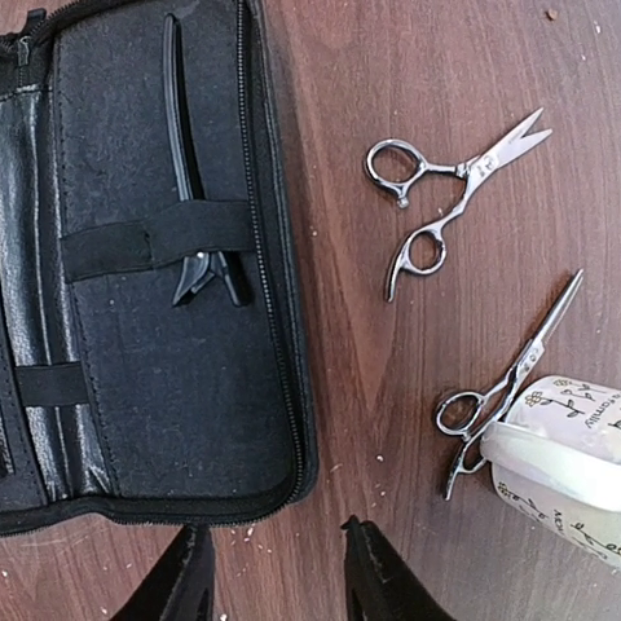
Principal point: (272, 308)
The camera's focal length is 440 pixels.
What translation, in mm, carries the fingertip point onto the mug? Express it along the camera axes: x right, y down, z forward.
(147, 15, 73)
